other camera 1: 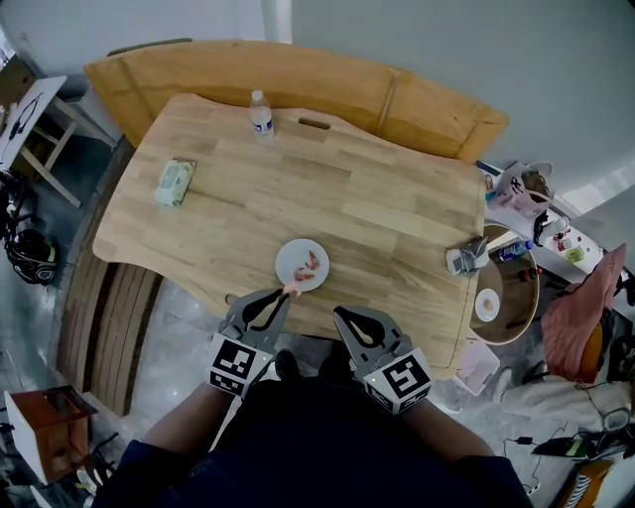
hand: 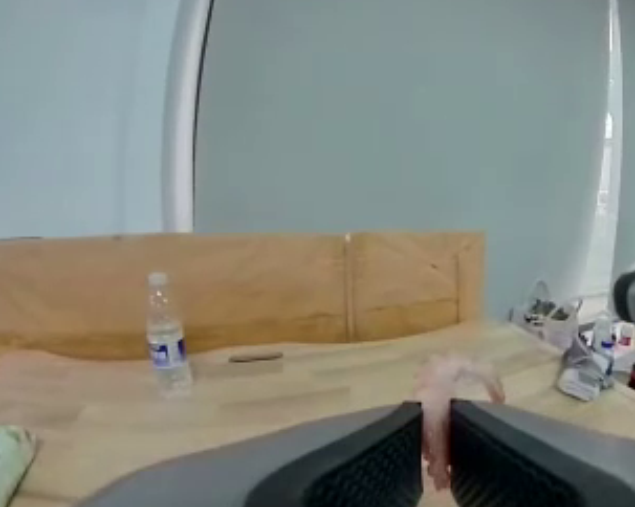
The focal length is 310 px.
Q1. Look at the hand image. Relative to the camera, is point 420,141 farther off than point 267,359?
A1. yes

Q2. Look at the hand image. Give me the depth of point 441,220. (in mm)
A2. 1100 millimetres

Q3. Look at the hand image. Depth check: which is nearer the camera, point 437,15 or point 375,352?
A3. point 375,352

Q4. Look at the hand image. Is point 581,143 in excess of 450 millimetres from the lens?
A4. yes

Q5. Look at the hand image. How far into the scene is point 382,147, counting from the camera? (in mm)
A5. 1035 millimetres

